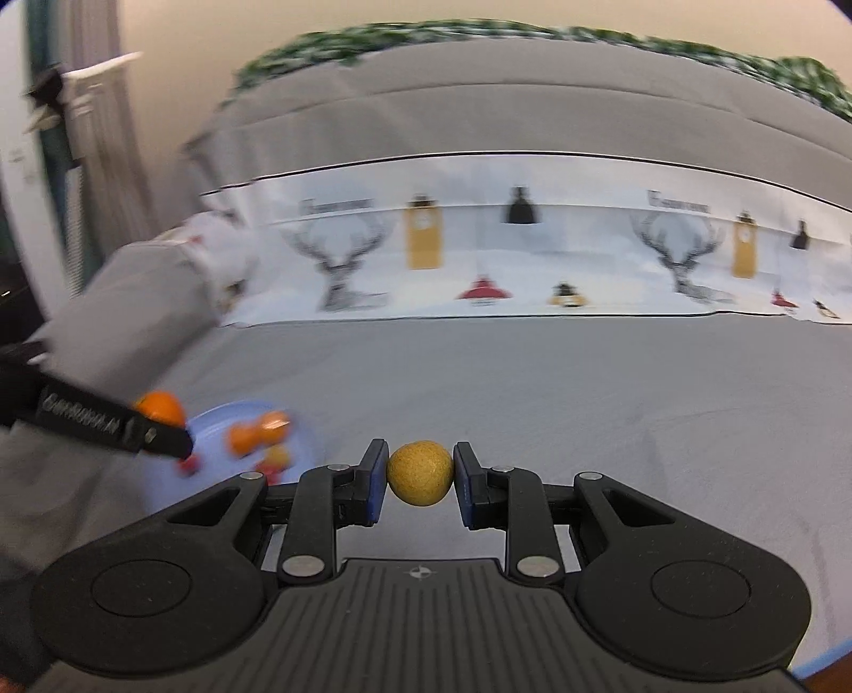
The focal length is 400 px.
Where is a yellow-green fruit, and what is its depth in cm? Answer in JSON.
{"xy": [418, 467], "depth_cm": 12.6}
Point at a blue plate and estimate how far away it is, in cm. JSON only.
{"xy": [166, 487], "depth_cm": 35.2}
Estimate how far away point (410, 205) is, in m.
0.646
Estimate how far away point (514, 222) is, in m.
0.624
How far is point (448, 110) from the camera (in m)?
0.570
